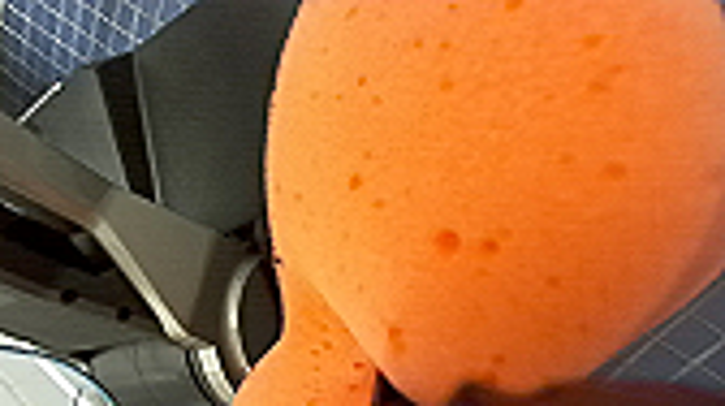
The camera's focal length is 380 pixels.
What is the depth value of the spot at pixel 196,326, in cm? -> ~23 centimeters
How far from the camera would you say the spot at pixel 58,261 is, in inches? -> ~9 inches
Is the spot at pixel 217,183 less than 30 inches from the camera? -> Yes
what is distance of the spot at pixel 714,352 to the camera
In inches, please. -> ~20 inches
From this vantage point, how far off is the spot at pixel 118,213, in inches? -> ~9 inches
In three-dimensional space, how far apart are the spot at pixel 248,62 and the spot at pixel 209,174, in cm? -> ~12 centimeters
